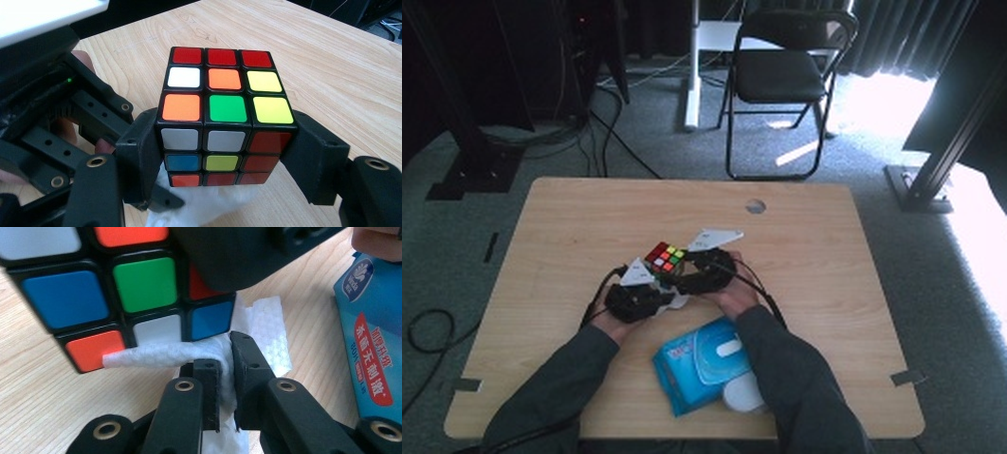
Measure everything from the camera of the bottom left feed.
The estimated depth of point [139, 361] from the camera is 2.7 inches.
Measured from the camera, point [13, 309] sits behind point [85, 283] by 4.4 inches.
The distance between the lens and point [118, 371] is 5.5 inches.
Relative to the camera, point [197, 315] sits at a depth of 2.5 inches.
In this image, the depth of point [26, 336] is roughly 5.8 inches.
